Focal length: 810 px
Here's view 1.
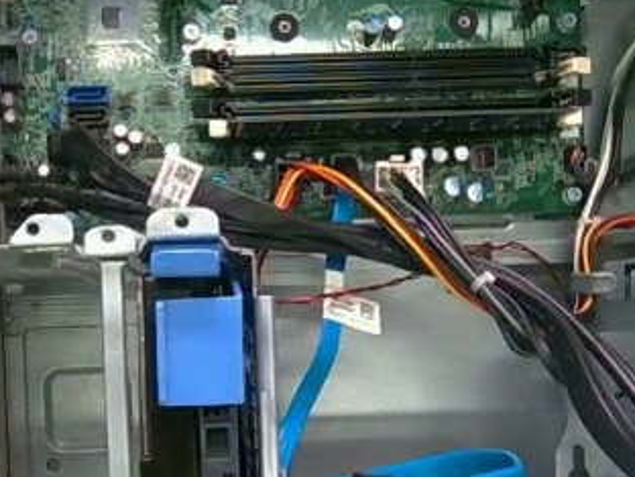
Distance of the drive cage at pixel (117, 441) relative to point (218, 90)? 17.9 cm.
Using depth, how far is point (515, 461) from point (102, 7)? 24.6 cm.
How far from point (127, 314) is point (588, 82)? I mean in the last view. 25.3 cm.
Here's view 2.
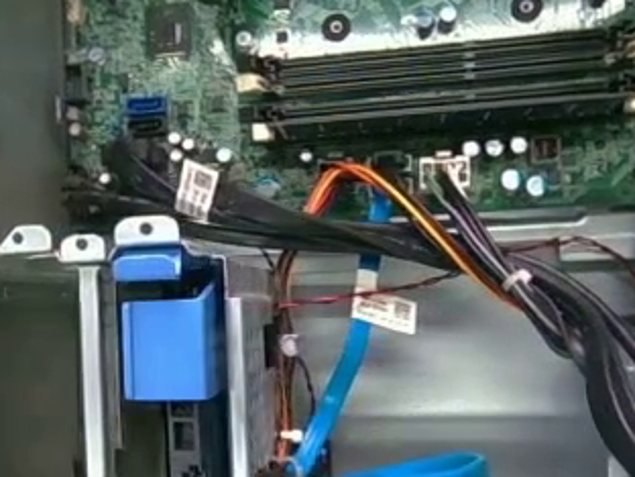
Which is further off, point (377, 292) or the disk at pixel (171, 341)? Point (377, 292).
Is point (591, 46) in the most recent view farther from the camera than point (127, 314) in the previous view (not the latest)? Yes.
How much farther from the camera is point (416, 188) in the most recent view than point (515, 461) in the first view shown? 13.5 cm.
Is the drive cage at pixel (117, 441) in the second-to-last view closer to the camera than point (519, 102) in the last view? Yes.
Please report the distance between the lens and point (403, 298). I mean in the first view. 36.7 cm.
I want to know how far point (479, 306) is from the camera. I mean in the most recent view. 35.8 cm.
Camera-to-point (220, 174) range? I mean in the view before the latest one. 34.0 cm.
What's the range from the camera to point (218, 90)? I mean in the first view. 33.4 cm.
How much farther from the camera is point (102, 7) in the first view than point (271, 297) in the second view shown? 4.7 cm.
